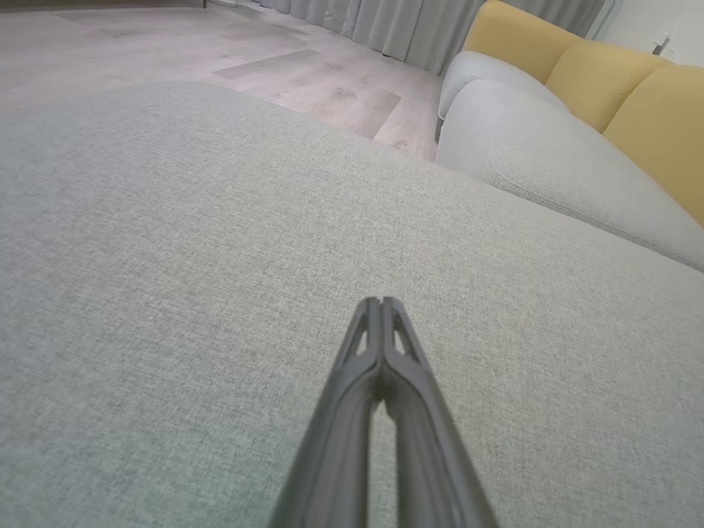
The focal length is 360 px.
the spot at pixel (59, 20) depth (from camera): 154.7 centimetres
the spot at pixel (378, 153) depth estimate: 38.4 centimetres
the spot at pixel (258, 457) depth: 13.4 centimetres
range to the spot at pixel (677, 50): 162.2 centimetres
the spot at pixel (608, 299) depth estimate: 26.3 centimetres
